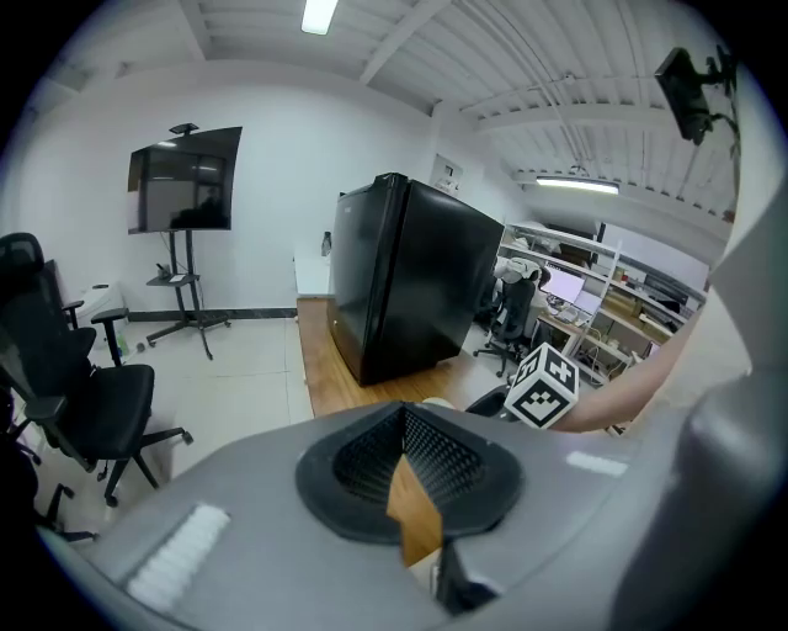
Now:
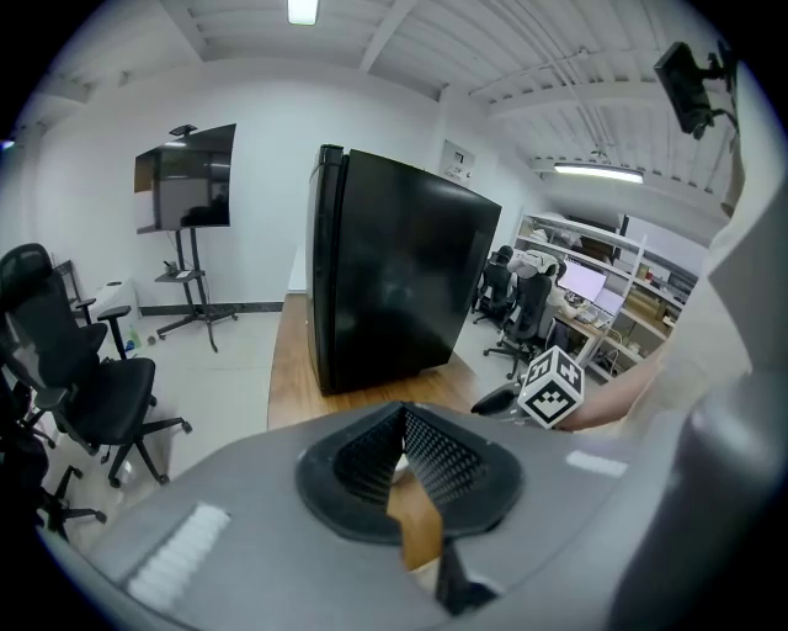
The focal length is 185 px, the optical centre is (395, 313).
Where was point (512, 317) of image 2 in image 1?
[499, 319]
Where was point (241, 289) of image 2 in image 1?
[233, 295]
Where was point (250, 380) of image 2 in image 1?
[251, 387]
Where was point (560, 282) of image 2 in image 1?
[543, 286]
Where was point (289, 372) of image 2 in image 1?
[323, 369]
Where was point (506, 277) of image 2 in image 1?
[492, 283]
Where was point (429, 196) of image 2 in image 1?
[458, 220]
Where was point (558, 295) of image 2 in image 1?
[541, 297]
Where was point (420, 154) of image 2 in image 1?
[414, 168]
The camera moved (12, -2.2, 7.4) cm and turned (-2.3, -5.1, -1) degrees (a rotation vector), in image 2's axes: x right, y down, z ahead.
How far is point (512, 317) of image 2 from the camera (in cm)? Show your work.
Match in image 1: (499, 319)
Lens distortion: too large to triangulate
Depth by eye ≈ 167.7 cm
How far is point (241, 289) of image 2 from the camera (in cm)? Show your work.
Match in image 1: (233, 295)
Lens distortion: too large to triangulate
Depth by eye ≈ 162.1 cm
